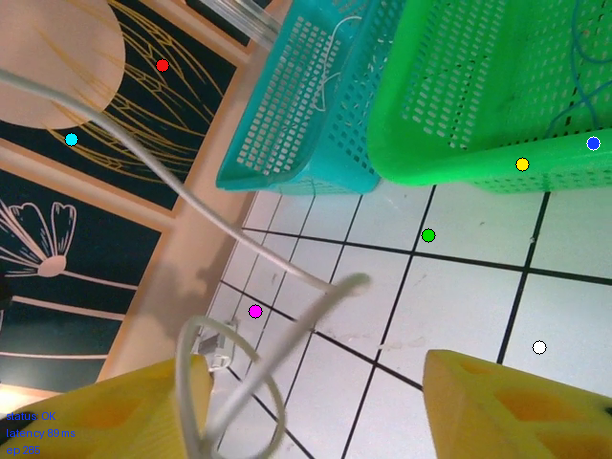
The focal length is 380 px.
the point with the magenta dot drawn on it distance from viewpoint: 521 mm
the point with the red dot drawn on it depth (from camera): 664 mm
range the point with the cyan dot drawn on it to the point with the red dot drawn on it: 200 mm
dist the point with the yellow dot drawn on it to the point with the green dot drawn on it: 159 mm
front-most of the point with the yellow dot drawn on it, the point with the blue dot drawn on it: the point with the blue dot drawn on it
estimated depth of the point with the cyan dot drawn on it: 604 mm
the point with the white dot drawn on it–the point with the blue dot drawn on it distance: 131 mm
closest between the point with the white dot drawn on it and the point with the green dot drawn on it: the point with the white dot drawn on it
